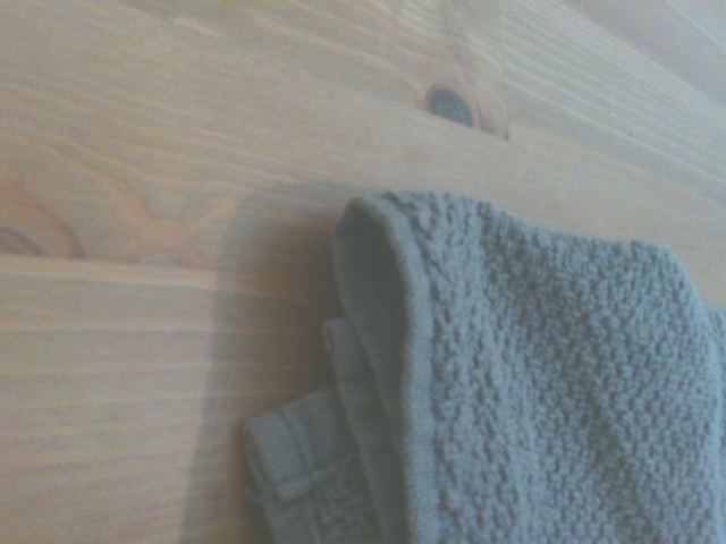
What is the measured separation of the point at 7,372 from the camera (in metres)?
0.095

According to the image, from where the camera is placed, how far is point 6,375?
0.310 feet

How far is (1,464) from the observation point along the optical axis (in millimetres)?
92
